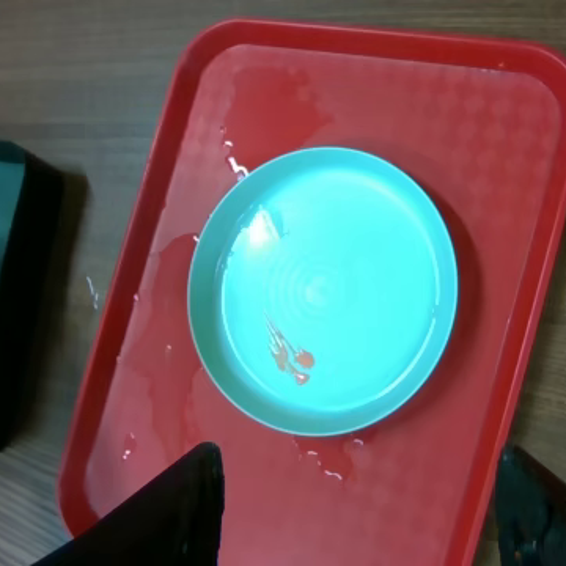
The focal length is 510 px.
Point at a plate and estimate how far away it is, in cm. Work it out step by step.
Location: (323, 275)
Edge pixels: (323, 148), (323, 434)
Size in the image = 434 - 148 = 286 px
Actual size ≈ 18.6 cm
Depth = focal length · actual size / size in the image = 510 · 18.6 / 286 = 33.2 cm
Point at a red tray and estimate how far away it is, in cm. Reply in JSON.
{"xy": [466, 107], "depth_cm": 32.7}
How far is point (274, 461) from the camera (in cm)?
34.1
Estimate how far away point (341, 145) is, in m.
0.352
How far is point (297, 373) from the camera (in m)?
0.341
